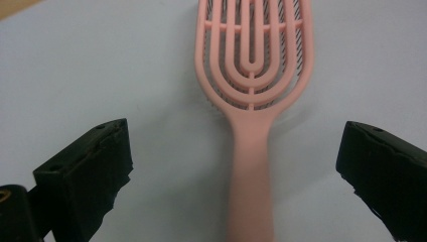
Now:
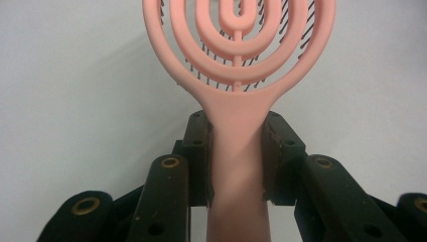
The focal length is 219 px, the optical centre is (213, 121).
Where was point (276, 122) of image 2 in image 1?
on the gripper
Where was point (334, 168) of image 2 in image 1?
on the gripper
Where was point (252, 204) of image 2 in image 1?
moved
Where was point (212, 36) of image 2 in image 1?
moved
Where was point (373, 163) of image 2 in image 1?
out of view
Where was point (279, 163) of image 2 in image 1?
on the gripper
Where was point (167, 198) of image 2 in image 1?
on the gripper
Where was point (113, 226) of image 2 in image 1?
on the gripper
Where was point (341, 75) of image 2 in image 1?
out of view
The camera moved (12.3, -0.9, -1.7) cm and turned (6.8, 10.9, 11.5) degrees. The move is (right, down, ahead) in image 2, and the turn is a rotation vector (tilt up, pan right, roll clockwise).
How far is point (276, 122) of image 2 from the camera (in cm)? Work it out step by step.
Same point in image 1: it moves with the camera, so can't triangulate
Depth ~ 8.4 cm
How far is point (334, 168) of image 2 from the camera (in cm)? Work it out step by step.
Same point in image 1: it moves with the camera, so can't triangulate
Depth ~ 6.5 cm
